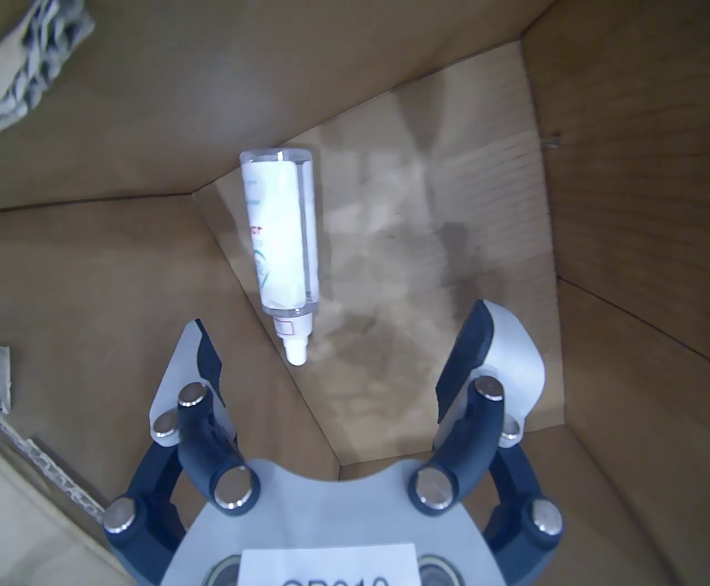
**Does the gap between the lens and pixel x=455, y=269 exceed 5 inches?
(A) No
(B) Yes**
B

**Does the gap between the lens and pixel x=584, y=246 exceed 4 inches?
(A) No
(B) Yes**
B

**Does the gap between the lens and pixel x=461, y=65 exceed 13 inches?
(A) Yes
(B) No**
B

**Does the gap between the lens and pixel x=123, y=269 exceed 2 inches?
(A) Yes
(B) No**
A

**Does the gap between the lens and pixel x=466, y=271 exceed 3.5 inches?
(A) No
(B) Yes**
B

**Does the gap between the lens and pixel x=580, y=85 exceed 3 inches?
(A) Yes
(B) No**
A

